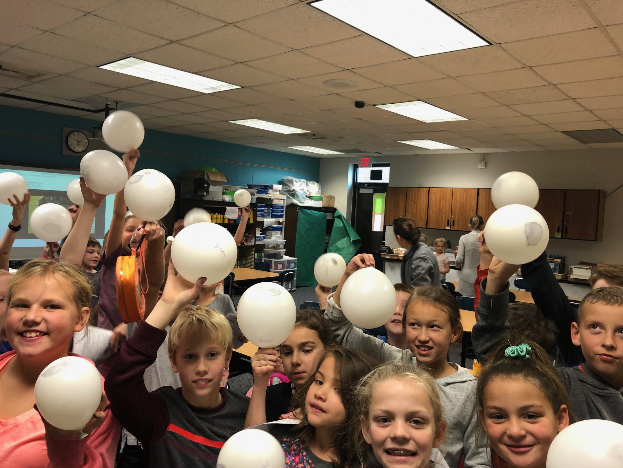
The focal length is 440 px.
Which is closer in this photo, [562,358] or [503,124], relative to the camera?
[562,358]

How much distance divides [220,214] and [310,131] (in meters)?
2.18

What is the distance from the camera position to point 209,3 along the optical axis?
239 cm

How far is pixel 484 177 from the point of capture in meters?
7.63

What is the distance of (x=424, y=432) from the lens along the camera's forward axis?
1103 millimetres

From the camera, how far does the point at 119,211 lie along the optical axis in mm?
1965

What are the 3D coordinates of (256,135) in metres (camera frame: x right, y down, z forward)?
(-0.86, -1.52, 6.87)

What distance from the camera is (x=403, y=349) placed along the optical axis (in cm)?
196

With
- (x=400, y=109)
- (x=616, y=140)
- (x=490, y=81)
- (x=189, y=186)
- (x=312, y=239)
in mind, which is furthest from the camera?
(x=312, y=239)

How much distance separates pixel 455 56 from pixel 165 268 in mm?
2363

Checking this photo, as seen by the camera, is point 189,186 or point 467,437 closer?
point 467,437

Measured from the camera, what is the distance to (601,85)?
3.48 metres

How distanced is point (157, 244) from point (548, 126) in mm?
5020

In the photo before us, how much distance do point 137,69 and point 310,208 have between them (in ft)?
18.0

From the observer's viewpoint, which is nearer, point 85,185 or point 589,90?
point 85,185

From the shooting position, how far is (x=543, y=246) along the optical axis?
1389mm

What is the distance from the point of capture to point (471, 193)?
7.55 metres

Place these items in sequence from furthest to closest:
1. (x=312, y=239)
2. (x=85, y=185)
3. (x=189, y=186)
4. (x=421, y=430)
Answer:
(x=312, y=239)
(x=189, y=186)
(x=85, y=185)
(x=421, y=430)

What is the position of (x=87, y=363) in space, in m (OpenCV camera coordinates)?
(-0.50, 0.29, 1.00)

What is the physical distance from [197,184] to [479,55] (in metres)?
4.90

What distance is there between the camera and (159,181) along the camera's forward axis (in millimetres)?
1645

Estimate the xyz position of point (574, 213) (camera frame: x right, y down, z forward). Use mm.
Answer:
(3921, -306, 6609)

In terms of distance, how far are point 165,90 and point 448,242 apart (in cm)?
554
